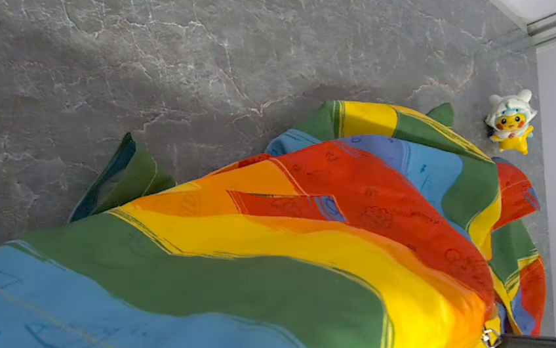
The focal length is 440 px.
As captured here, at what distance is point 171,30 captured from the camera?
0.307m

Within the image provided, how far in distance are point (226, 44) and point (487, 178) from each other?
226 mm

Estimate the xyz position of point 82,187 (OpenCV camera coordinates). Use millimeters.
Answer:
(-112, 7, 238)

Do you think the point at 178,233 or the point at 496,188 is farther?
the point at 496,188

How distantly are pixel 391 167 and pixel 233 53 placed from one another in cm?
13.6

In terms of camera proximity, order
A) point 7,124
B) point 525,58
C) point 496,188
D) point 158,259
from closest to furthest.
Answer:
point 158,259 < point 7,124 < point 496,188 < point 525,58

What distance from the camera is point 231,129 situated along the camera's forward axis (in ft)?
1.081

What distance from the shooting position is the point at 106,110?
25.9cm

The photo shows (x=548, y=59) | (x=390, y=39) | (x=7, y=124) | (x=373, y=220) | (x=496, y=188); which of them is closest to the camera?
(x=7, y=124)

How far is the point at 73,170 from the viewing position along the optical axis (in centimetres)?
23.7

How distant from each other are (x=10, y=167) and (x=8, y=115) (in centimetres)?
2.6

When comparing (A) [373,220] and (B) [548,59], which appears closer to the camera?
(A) [373,220]

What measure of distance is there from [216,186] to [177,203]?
0.119 ft

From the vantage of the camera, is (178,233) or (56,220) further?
(56,220)

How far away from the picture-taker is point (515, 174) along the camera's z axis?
44.2 centimetres

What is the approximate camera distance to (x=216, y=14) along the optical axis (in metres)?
0.339

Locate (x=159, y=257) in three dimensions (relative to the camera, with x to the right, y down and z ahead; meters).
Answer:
(-0.048, 0.031, 0.172)

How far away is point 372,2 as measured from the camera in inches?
19.52

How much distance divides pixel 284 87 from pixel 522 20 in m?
0.603

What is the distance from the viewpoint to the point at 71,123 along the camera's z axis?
0.242 m

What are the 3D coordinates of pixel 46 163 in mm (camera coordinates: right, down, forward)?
(-128, -7, 227)

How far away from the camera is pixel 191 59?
12.38 inches

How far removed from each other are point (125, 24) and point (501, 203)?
33.1cm
